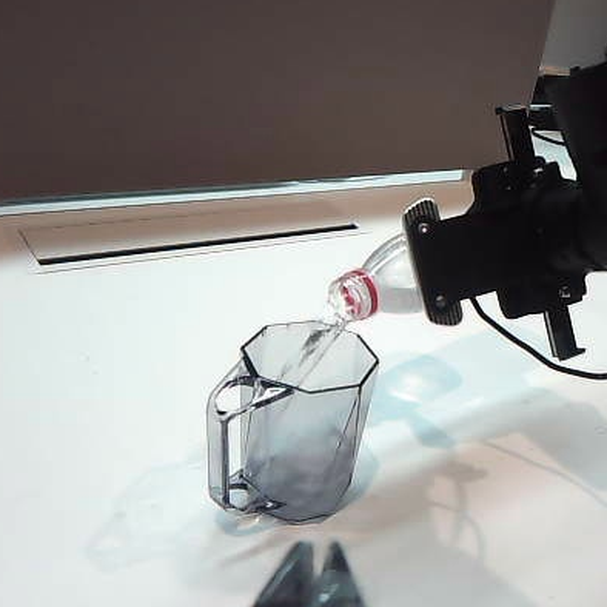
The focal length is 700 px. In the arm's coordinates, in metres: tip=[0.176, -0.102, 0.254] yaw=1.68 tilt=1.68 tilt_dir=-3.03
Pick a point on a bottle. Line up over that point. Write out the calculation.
Bottle: at (384, 284)
Where the gripper would land: below the picture
Gap right in the picture ≈ 0.018 m
Gap up in the picture ≈ 0.364 m
Picture right, in the arm's axes = (cos(yaw), sin(yaw)) = (cos(1.68), sin(1.68)) = (-0.109, 0.994)
Picture up, in the arm's axes = (-sin(yaw), cos(yaw)) = (-0.994, -0.109)
Move = gap right × picture right + gap up × picture up = 0.018 × (-0.109, 0.994) + 0.364 × (-0.994, -0.109) = (-0.364, -0.022) m
Goal = tip + move = (0.176, -0.102) + (-0.364, -0.022) = (-0.188, -0.124) m
Distance to move = √((-0.364)² + (-0.022)²) = 0.365 m
Lined up before the move (within 0.02 m)? 0.365 ≥ 0.02, so no
